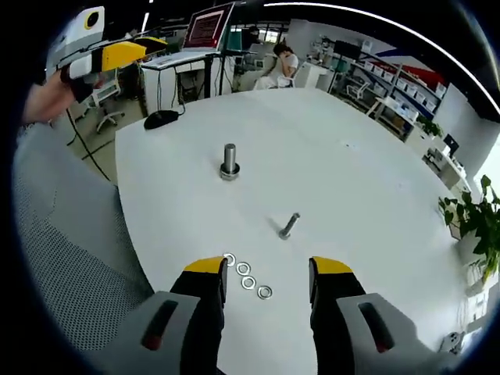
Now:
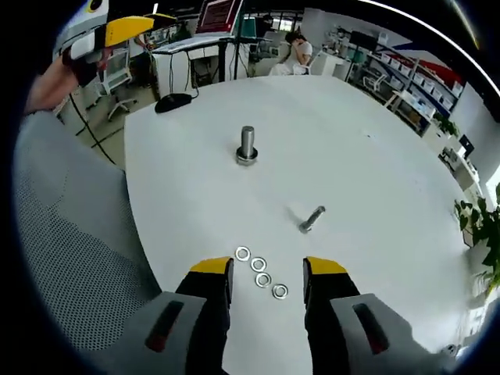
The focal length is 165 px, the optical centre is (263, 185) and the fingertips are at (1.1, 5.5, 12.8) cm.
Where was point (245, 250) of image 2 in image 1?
[230, 256]
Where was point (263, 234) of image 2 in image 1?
[246, 242]
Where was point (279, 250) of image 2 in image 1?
[262, 255]
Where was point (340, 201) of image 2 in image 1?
[318, 208]
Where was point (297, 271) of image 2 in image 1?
[280, 274]
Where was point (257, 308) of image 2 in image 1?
[244, 308]
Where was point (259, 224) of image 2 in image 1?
[242, 233]
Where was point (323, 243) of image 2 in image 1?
[304, 247]
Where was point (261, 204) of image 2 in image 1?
[243, 214]
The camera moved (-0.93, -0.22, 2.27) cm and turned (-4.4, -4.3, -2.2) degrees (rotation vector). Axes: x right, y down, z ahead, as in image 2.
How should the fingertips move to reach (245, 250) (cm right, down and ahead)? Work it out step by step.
Match in image 1: (230, 256)
Lens distortion: too large to triangulate
Estimated depth ~ 19.6 cm
Right of the camera ~ -2.3 cm
Down from the camera ~ 8.1 cm
From the fingertips = (right, down, depth) - fingertips = (-2.3, 8.1, 19.6) - (1.1, 5.5, 12.8) = (-3.4, 2.6, 6.8) cm
If I closed now, would that point be between the fingertips? no
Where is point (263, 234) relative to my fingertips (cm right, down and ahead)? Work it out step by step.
Match in image 1: (246, 242)
Lens distortion: small
With the camera's turn undone = (246, 242) rotated by (4.4, 4.3, 2.2) degrees = (257, 227)
Disparity in y = 227 - 234 = -7 px, too small to triangulate
Estimated depth ~ 21.3 cm
Right of the camera ~ 0.0 cm
Down from the camera ~ 6.5 cm
From the fingertips = (right, down, depth) - fingertips = (0.0, 6.5, 21.3) - (1.1, 5.5, 12.8) = (-1.1, 1.0, 8.5) cm
If I closed now, would that point be between the fingertips? no
